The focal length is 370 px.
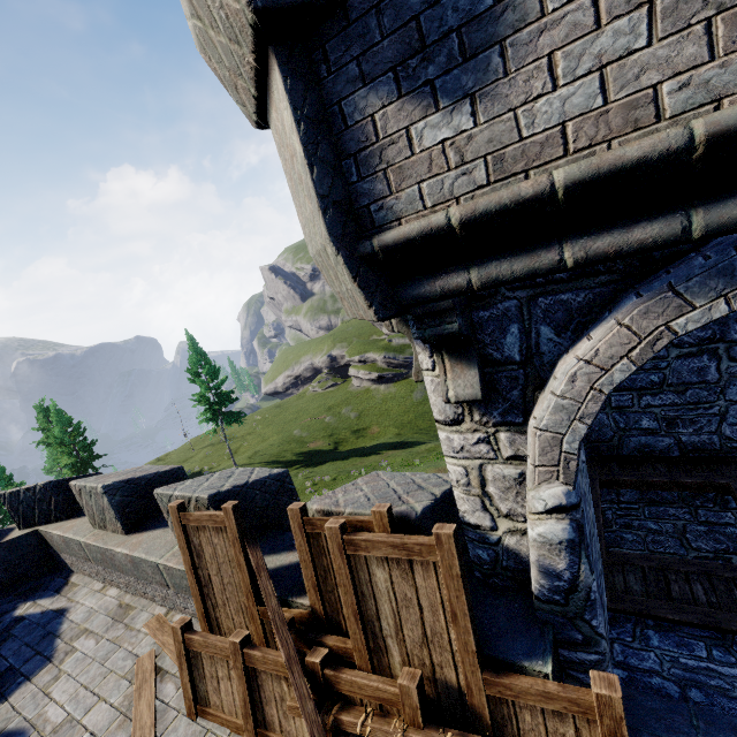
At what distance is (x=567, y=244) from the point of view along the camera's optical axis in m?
2.02

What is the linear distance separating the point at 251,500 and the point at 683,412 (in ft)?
22.3

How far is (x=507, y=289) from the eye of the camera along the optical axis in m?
2.62

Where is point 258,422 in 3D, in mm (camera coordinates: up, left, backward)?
(-8201, 16843, -56438)

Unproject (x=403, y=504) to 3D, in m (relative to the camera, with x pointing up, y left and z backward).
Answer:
(-1.32, -0.34, -3.56)

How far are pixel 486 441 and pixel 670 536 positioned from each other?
19.8ft

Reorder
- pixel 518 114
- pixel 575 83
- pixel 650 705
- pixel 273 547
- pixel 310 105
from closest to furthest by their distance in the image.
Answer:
pixel 575 83
pixel 518 114
pixel 310 105
pixel 650 705
pixel 273 547

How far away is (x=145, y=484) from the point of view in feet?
23.0

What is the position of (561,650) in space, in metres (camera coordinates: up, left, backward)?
(-2.39, -1.64, -3.13)

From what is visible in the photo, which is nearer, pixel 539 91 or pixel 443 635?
pixel 539 91

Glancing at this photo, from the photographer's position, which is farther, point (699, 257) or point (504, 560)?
point (504, 560)

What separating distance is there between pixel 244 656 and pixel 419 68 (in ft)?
17.1

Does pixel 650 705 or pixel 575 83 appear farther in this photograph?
pixel 650 705

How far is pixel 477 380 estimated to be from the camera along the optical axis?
2.78 metres

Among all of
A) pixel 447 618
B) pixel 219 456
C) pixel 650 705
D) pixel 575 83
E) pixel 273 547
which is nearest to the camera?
pixel 575 83

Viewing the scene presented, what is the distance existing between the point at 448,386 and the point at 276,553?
12.0ft

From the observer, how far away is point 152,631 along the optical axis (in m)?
5.63

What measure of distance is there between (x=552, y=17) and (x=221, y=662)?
5.90 metres

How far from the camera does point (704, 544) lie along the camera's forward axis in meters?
6.33

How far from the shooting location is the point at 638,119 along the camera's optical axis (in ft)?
5.45

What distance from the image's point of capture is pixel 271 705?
3.75 m

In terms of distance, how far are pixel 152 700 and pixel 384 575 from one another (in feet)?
12.8

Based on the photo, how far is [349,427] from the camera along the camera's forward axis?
47.1 meters
